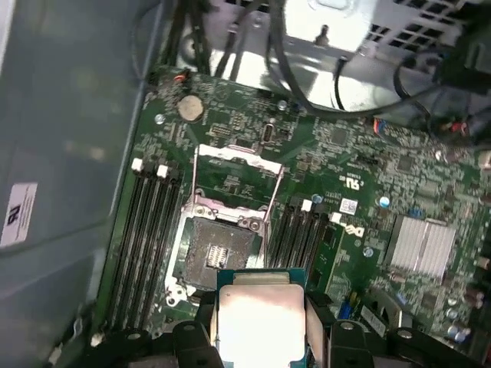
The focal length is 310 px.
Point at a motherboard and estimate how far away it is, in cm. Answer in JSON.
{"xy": [241, 180], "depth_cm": 25.1}
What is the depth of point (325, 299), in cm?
14.2
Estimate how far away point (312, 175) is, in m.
0.250
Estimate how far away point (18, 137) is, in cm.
13.0
